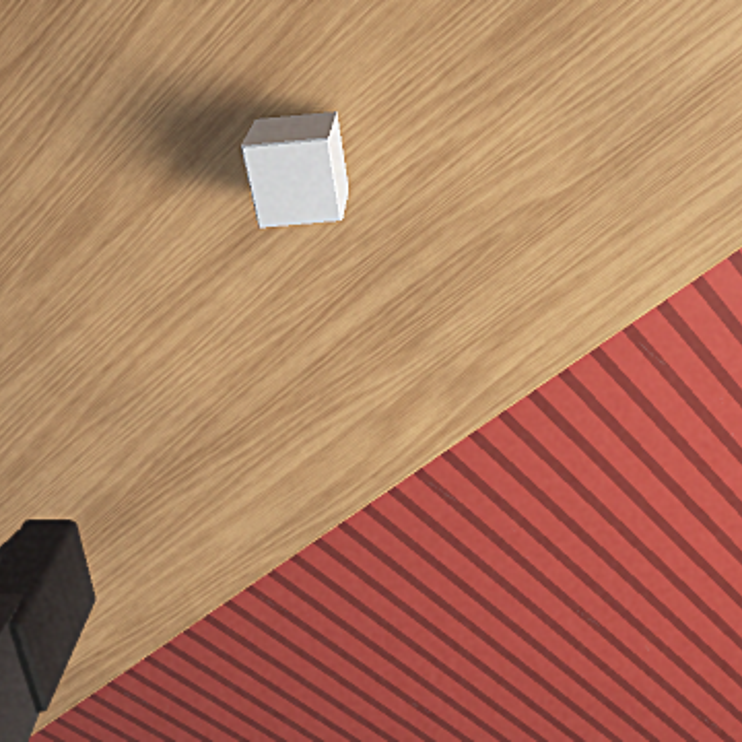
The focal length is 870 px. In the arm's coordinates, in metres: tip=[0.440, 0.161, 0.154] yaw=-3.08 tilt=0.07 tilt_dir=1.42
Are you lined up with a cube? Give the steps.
Cube: at (295, 170)
Going straight down, the gripper lands at: (429, 112)
Gap right in the image ≈ -0.045 m
Gap up in the image ≈ -0.011 m
Image right, in the arm's axes = (cos(yaw), sin(yaw)) = (cos(-3.08), sin(-3.08)) = (-0.998, -0.062)
Image up, in the arm's axes = (-sin(yaw), cos(yaw)) = (0.062, -0.998)
Move = gap right · image right + gap up · image up = -0.045 · (-0.998, -0.062) + (-0.011) · (0.062, -0.998) = (0.044, 0.014) m
Target = tip + move = (0.440, 0.161) + (0.044, 0.014) = (0.484, 0.175) m
Length of the move = √(0.044² + 0.014²) = 0.046 m
Lined up (within 0.02 m)? 0.046 ≥ 0.02, so no
